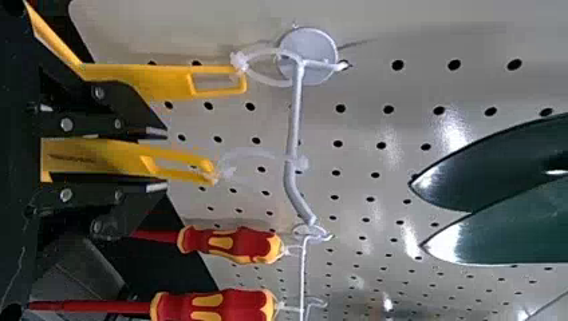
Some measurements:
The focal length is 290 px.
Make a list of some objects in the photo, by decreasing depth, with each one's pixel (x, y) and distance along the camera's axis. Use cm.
red yellow screwdriver: [241, 245]; 26.0 cm
yellow black tool: [154, 83]; 16.5 cm
white metal hook: [326, 62]; 15.9 cm
white zip tie: [240, 60]; 15.2 cm

